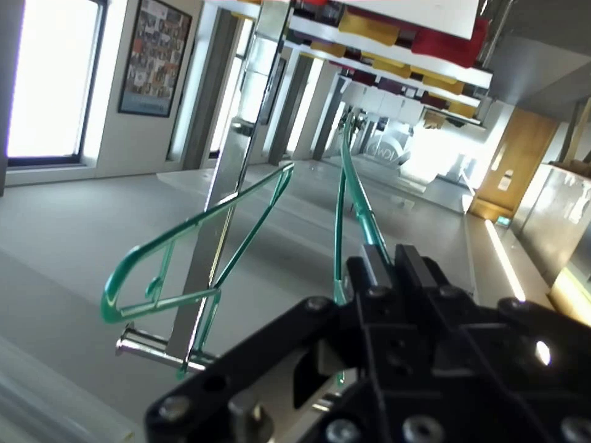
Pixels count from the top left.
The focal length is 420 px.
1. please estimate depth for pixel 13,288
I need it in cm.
182.5 cm
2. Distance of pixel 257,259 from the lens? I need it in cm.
409.3 cm
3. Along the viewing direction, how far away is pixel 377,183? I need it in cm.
854.3 cm
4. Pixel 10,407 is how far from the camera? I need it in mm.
1325 mm
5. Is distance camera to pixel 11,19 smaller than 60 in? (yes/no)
No
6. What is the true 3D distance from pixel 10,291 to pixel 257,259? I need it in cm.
244.3 cm
